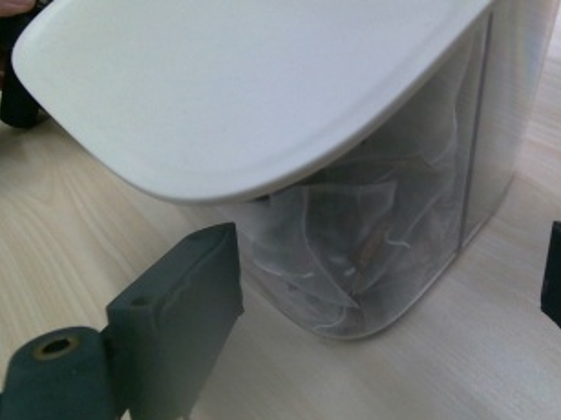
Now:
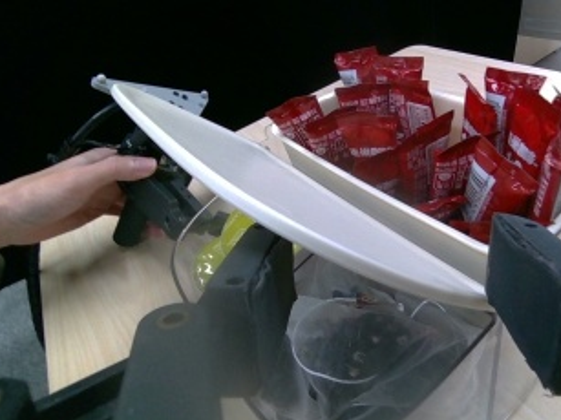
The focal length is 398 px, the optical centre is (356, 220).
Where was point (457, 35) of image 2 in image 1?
out of view
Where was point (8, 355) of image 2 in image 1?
out of view
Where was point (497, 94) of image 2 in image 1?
out of view
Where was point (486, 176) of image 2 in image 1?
out of view
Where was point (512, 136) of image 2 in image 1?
out of view
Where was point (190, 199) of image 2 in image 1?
hidden
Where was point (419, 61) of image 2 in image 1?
out of view
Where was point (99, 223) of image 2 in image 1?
out of view
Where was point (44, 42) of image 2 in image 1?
out of view
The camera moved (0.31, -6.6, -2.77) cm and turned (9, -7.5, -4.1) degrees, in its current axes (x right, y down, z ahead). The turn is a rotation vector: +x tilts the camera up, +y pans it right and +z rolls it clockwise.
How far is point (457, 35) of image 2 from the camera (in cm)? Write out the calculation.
Same point in image 1: out of view, so can't triangulate
Estimated depth ≈ 129.0 cm
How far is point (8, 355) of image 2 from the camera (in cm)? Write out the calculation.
Same point in image 1: out of view, so can't triangulate
Estimated depth ≈ 123.3 cm
